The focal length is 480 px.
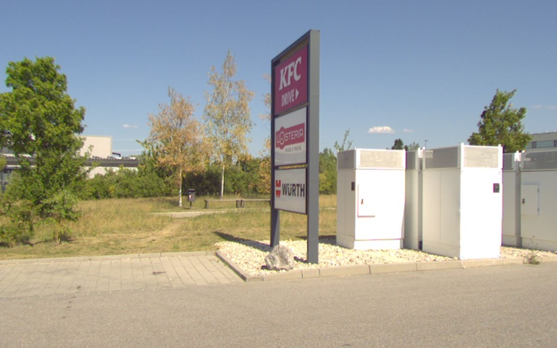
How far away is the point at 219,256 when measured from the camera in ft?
33.8

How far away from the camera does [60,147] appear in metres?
15.4

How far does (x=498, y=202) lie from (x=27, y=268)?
30.9 ft

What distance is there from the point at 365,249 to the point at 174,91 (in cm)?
1838

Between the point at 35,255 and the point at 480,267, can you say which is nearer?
the point at 480,267

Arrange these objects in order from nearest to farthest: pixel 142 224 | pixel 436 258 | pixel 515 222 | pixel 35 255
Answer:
pixel 436 258 < pixel 35 255 < pixel 515 222 < pixel 142 224

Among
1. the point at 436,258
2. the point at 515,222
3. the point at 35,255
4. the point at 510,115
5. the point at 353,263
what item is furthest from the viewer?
the point at 510,115

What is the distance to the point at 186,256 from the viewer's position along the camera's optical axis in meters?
10.5

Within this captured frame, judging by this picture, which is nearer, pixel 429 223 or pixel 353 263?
pixel 353 263

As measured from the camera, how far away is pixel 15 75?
15010 millimetres

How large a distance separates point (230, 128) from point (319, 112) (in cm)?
2198

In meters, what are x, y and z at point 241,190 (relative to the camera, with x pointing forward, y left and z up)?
(36.00, 2.80, -1.20)

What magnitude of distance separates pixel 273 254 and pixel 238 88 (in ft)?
68.5

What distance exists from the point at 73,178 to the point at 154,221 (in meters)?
2.97

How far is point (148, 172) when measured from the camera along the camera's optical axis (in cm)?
3390

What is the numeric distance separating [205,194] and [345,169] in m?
24.9

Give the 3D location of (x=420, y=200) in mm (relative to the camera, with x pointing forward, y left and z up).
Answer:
(11068, -3216, -586)

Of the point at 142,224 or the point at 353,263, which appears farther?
the point at 142,224

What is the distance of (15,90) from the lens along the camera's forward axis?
14756 millimetres

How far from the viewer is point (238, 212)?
23.6 m

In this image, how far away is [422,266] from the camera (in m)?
9.19

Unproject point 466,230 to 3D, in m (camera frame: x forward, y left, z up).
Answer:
(9.71, -3.72, -1.09)

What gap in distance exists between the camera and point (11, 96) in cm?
1461
